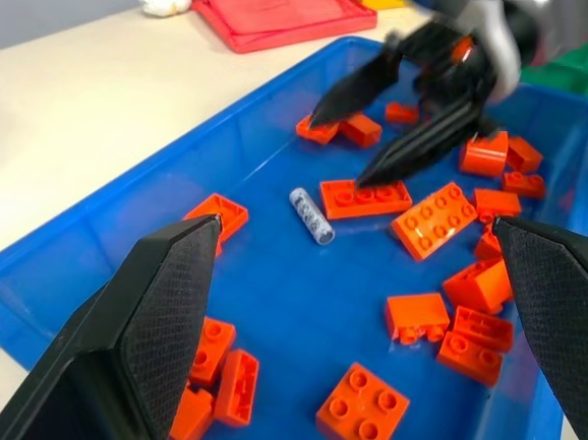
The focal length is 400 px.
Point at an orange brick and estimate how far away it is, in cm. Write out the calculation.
Pixel: (415, 317)
Opposite edges: (387, 321), (447, 316)
Size in the image = sqrt((447 - 387)^2 + (321 - 316)^2) = 60 px
Physical size: about 3.2 cm
Distance = focal length * physical size / size in the image = 400 * 3.2 / 60 = 21.3 cm
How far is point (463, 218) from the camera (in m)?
0.270
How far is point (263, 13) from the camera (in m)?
0.557
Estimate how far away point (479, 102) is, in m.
0.224
